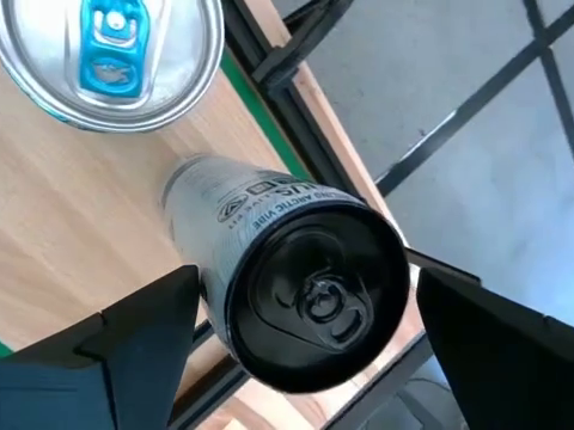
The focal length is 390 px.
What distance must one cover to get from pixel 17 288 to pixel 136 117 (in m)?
0.12

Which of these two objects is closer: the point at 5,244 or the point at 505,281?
the point at 5,244

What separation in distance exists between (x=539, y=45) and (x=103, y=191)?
69.28 inches

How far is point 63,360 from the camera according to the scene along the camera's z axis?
5.6cm

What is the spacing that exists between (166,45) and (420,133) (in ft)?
4.19

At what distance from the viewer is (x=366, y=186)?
31.5 centimetres

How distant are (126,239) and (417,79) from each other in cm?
126.5

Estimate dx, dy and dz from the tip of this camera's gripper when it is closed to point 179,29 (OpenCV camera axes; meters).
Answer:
(-0.054, -0.101, 0.059)

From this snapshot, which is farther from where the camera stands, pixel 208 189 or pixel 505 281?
pixel 505 281

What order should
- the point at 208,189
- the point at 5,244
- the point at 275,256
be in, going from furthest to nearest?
the point at 5,244 → the point at 208,189 → the point at 275,256

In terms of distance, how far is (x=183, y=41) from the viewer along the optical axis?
6.70 inches

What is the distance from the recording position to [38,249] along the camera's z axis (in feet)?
0.68

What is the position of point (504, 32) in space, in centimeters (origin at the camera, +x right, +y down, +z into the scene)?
(77.1, -65.0, 139.8)

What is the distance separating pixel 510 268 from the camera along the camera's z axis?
1646 millimetres

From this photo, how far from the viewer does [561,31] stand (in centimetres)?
152.1

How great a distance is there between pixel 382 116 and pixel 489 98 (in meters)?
0.48

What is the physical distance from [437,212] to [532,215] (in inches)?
20.97

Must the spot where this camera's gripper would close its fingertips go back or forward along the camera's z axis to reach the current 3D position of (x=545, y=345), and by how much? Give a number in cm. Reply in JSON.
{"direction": "back", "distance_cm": 4.5}

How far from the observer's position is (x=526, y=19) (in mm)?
1427

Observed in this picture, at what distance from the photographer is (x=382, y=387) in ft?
0.93

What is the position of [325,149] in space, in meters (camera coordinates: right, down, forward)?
(0.028, -0.049, 0.290)

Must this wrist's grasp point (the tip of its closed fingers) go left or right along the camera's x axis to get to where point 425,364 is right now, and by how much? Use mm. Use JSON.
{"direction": "right", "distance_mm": 98}

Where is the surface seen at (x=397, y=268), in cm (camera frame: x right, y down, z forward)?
(3.0, 1.5, 10.7)

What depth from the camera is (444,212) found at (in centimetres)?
143.3

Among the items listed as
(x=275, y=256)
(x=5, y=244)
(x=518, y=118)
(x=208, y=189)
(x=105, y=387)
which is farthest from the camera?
(x=518, y=118)

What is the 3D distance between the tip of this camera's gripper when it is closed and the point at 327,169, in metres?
0.19

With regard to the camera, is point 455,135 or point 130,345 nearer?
point 130,345
